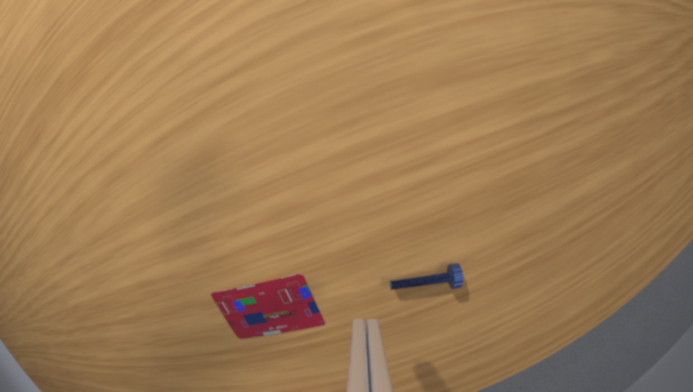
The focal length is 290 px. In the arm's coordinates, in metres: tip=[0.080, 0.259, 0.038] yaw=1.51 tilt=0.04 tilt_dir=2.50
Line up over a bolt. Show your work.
Bolt: at (450, 277)
Where the gripper would land: (359, 265)
Gap right in the image ≈ 0.067 m
Gap up in the image ≈ -0.005 m
Image right, in the arm's axes = (cos(yaw), sin(yaw)) = (cos(1.51), sin(1.51)) = (0.061, 0.998)
Image up, in the arm's axes = (-sin(yaw), cos(yaw)) = (-0.998, 0.061)
Move = gap right * image right + gap up * image up = 0.067 * (0.061, 0.998) + (-0.005) * (-0.998, 0.061) = (0.009, 0.067) m
Target = tip + move = (0.080, 0.259) + (0.009, 0.067) = (0.089, 0.326) m
Length of the move = sqrt(0.009^2 + 0.067^2) = 0.068 m
Already lined up (within 0.02 m)? 0.068 >= 0.02, so no
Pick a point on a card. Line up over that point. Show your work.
Card: at (269, 307)
Where the gripper would land: (359, 265)
Gap right in the image ≈ -0.073 m
Gap up in the image ≈ -0.042 m
Image right, in the arm's axes = (cos(yaw), sin(yaw)) = (cos(1.51), sin(1.51)) = (0.061, 0.998)
Image up, in the arm's axes = (-sin(yaw), cos(yaw)) = (-0.998, 0.061)
Move = gap right * image right + gap up * image up = -0.073 * (0.061, 0.998) + (-0.042) * (-0.998, 0.061) = (0.037, -0.075) m
Target = tip + move = (0.080, 0.259) + (0.037, -0.075) = (0.117, 0.184) m
Length of the move = sqrt(0.037^2 + (-0.075)^2) = 0.084 m
Already lined up (within 0.02 m)? 0.084 >= 0.02, so no
